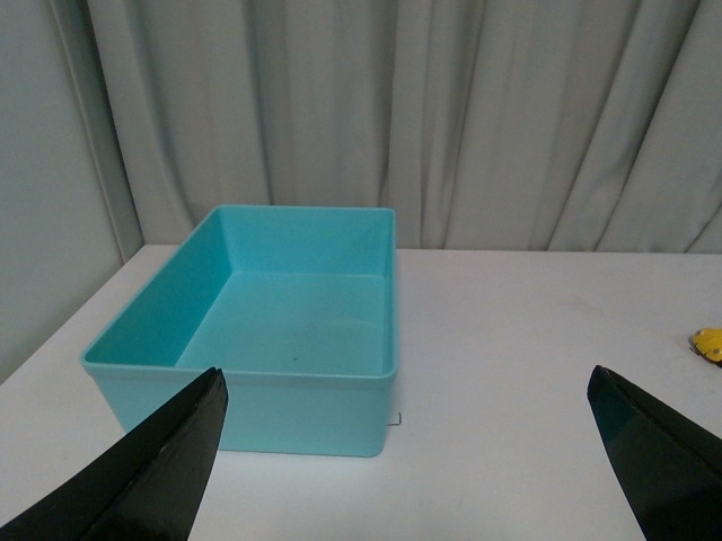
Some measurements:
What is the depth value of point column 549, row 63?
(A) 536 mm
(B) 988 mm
A
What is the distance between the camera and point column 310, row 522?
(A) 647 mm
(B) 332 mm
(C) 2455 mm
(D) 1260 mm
B
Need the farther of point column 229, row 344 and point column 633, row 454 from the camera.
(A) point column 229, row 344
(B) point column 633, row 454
A
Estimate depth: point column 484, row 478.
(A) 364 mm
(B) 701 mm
A
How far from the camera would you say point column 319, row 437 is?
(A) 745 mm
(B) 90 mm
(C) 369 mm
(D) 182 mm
C
